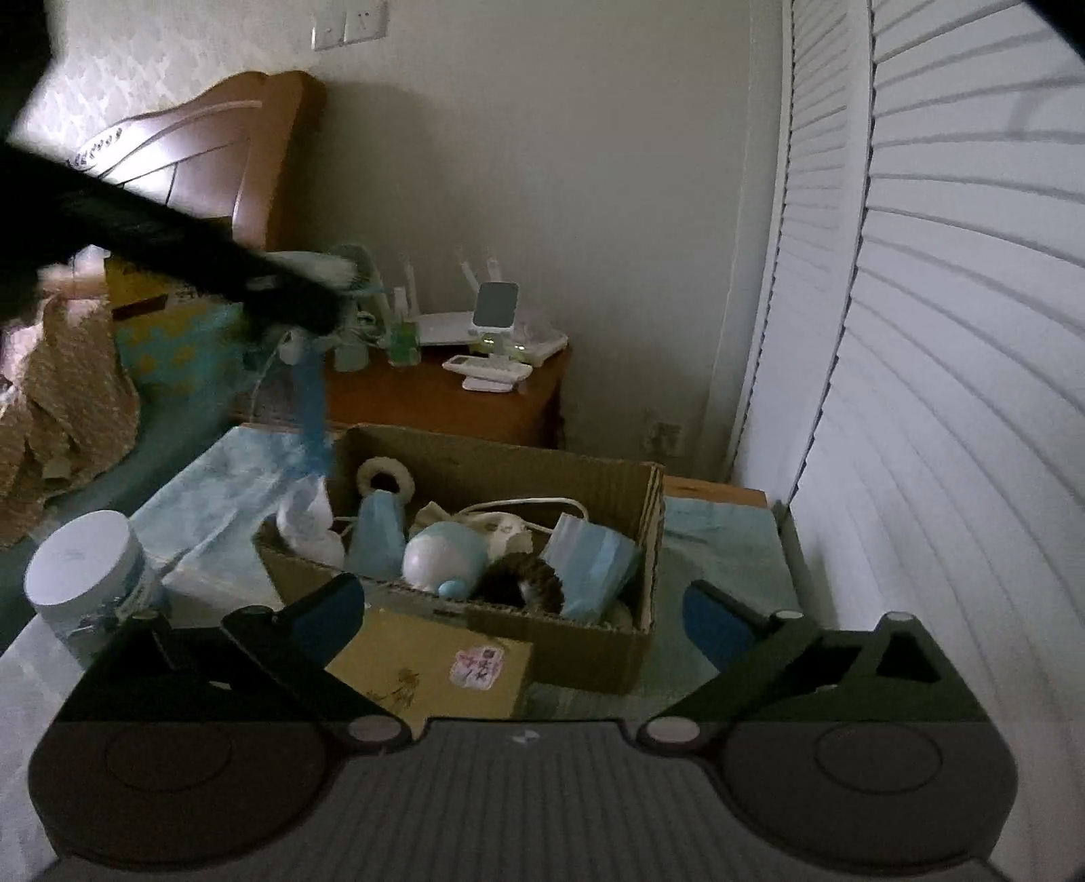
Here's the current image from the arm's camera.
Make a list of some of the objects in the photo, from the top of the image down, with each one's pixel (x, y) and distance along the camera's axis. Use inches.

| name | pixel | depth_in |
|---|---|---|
| yellow cardboard box | [127, 284] | 24.1 |
| patterned cloth | [186, 347] | 28.7 |
| small green bottle | [403, 349] | 30.9 |
| white remote control | [503, 370] | 28.7 |
| wooden nightstand | [426, 395] | 27.9 |
| tape roll | [373, 467] | 14.2 |
| open cardboard box | [457, 473] | 14.2 |
| blue face mask | [378, 543] | 11.6 |
| blue face mask | [593, 563] | 11.0 |
| dark brown fuzzy ring | [516, 579] | 10.5 |
| yellow cardboard box | [418, 669] | 8.0 |

